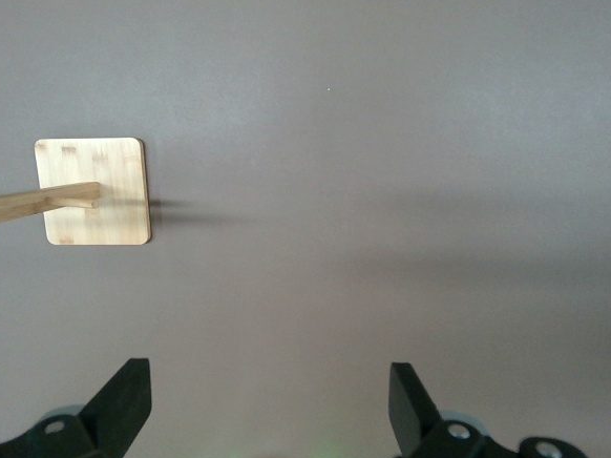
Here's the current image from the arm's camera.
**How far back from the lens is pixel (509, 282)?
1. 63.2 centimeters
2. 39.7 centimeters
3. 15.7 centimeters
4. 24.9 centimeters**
1.

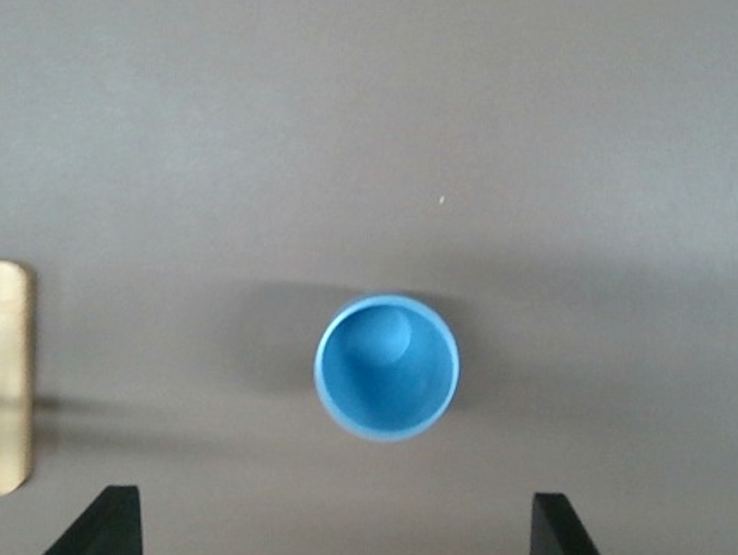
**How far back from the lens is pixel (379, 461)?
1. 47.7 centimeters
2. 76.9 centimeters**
1.

